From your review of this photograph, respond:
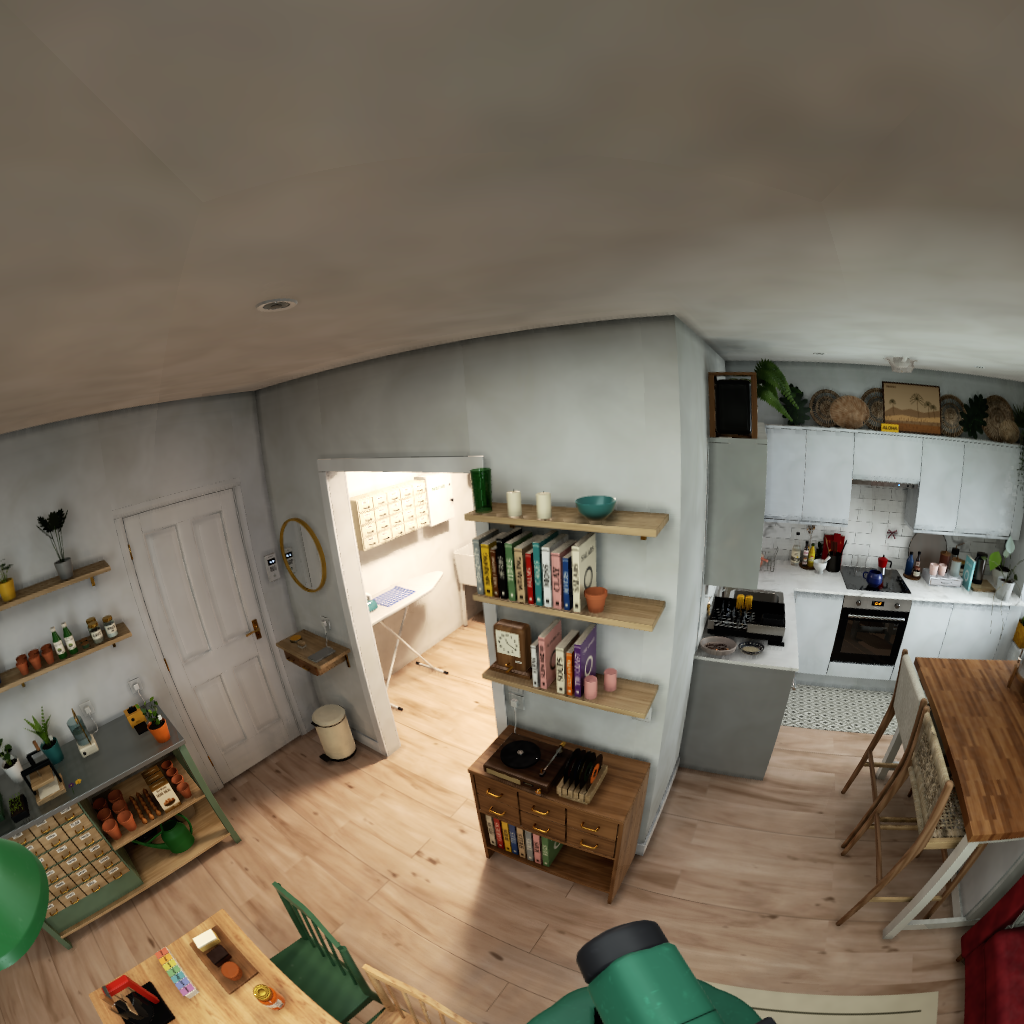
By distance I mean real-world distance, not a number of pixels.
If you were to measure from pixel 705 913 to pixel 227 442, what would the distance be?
3.81 meters

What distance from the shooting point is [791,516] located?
3.14m

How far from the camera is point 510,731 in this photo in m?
2.09

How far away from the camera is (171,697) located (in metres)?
2.16

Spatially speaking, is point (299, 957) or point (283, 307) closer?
point (283, 307)

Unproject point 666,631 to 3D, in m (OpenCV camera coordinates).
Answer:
(0.581, 0.449, 1.617)

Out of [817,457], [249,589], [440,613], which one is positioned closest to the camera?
[249,589]

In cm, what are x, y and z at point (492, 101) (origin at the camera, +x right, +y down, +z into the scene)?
(-1.6, -33.5, 26.8)

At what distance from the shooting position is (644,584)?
5.318 feet

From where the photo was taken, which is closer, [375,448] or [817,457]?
[375,448]

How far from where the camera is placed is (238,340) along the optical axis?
1.06 metres

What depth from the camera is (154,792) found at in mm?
1582

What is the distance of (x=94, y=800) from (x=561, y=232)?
3474mm

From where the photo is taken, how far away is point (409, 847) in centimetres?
210.3

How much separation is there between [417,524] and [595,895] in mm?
3129

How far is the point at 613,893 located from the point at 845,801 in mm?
1591

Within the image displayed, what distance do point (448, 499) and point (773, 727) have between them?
3.33m

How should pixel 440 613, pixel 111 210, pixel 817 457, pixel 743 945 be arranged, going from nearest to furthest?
pixel 111 210 < pixel 743 945 < pixel 817 457 < pixel 440 613

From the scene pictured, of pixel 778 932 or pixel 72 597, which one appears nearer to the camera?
pixel 778 932

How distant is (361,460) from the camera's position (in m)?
2.20

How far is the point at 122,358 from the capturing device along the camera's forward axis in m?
0.86

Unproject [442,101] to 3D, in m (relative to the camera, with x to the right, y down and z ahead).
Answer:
(-0.056, -0.331, 0.261)

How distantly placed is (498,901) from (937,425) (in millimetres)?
4278
